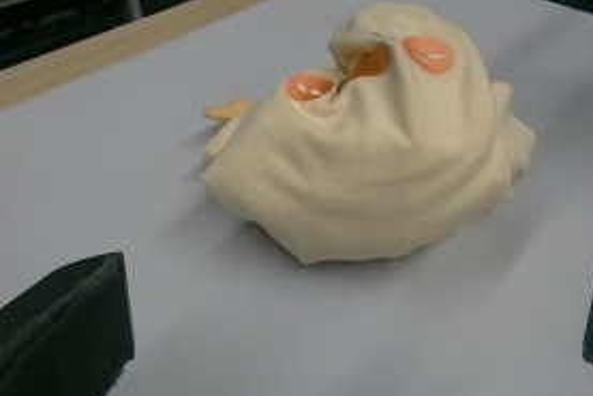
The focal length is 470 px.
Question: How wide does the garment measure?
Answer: About 13.6 centimetres.

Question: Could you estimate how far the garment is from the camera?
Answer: About 21.3 centimetres.

